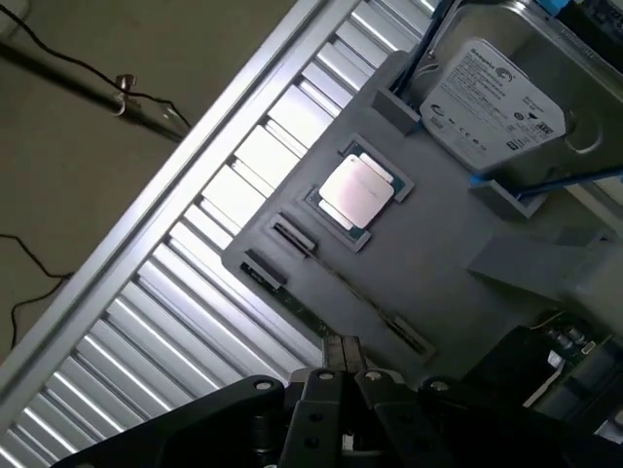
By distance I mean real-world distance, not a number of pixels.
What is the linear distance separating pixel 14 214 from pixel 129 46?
64.2cm

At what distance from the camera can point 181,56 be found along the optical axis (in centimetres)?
112.5

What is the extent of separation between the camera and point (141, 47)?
1.137 m

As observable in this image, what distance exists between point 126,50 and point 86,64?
0.436ft

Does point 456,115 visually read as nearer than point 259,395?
No

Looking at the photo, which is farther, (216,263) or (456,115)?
(216,263)

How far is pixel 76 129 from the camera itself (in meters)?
1.170

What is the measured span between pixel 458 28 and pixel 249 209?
183mm

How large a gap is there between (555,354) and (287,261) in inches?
6.97

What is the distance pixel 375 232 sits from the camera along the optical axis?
0.281 m

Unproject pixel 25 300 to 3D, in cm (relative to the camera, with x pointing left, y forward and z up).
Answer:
(90.8, 120.7, -19.8)

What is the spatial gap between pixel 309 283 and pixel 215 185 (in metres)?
0.103

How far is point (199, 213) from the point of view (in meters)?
0.295

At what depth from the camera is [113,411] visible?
305mm

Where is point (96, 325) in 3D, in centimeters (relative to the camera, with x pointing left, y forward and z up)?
(17.0, 30.3, -6.9)

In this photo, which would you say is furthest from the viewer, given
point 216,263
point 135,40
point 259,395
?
point 135,40

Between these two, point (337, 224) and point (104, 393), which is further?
point (104, 393)

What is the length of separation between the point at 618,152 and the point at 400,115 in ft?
0.411

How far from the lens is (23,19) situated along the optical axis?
3.832ft

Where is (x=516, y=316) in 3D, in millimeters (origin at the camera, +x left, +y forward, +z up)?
(-150, 278, -57)

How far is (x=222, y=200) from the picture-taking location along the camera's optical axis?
0.294 metres

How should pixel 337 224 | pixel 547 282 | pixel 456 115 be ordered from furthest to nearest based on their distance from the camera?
pixel 337 224, pixel 456 115, pixel 547 282

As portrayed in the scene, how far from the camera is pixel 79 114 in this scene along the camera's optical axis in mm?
1168
